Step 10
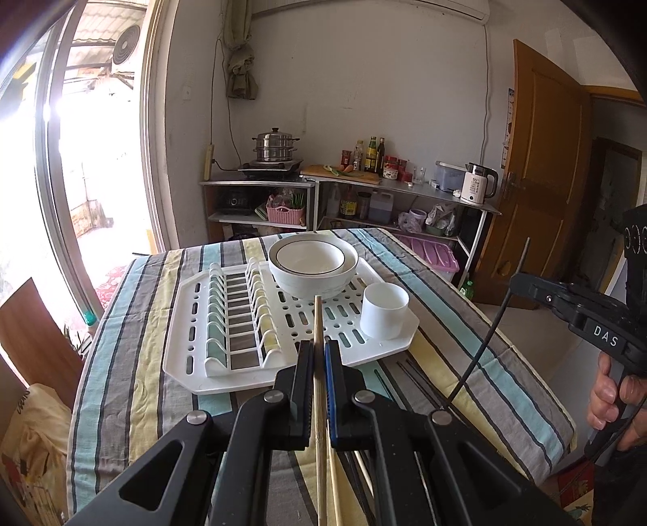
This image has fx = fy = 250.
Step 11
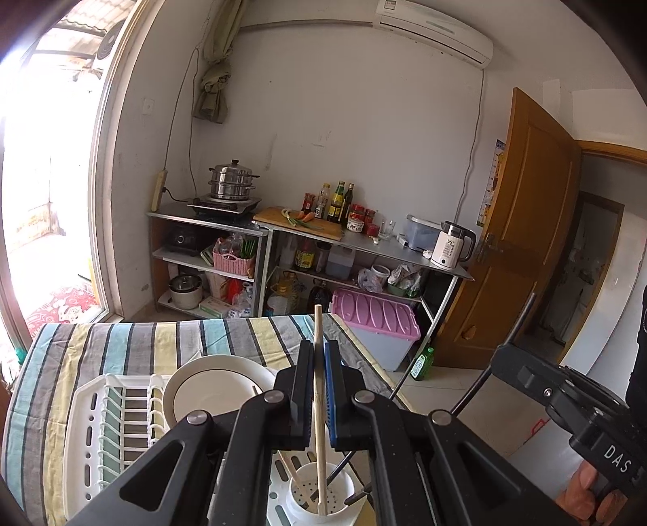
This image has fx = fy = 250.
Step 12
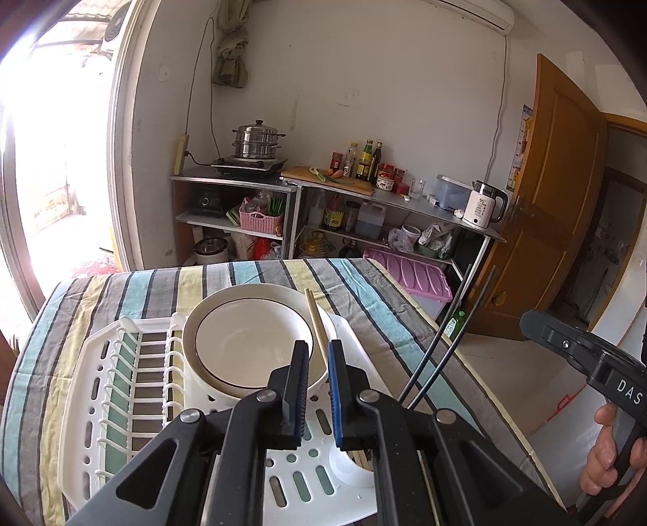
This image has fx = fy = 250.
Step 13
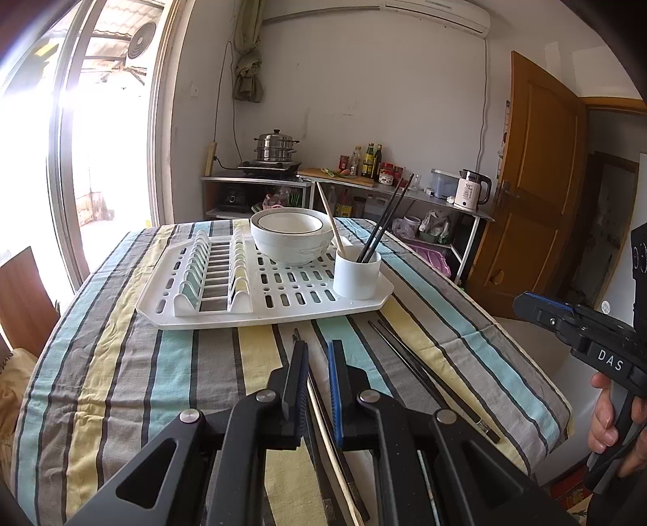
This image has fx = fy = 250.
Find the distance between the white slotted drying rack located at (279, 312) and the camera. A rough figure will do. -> ~0.3 m
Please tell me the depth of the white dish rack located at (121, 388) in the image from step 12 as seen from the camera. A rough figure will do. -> ~0.2 m
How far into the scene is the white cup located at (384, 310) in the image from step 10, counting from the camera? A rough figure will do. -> ~0.3 m
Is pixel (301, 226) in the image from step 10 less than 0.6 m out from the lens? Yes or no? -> no
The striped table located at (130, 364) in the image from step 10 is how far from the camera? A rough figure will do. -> ~0.3 m
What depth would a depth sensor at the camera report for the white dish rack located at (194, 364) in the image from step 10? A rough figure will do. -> ~0.3 m
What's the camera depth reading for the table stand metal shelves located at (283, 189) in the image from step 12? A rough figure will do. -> ~1.1 m
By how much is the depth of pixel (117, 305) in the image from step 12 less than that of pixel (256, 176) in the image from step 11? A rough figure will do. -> 0.9 m
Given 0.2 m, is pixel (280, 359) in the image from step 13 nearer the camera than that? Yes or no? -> no
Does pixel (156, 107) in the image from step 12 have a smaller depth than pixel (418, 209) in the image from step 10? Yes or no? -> yes
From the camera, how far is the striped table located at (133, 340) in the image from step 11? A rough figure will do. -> ~0.4 m
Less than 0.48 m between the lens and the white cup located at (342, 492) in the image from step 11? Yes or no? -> yes
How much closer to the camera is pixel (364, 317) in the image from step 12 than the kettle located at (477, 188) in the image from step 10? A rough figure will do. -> 0.7 m
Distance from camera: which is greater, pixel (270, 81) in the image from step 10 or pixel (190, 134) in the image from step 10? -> pixel (270, 81) in the image from step 10
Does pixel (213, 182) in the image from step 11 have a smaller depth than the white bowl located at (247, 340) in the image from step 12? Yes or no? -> no
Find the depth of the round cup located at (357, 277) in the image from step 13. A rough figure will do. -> ~0.3 m
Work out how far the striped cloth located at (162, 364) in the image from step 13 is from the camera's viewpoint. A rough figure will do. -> ~0.2 m
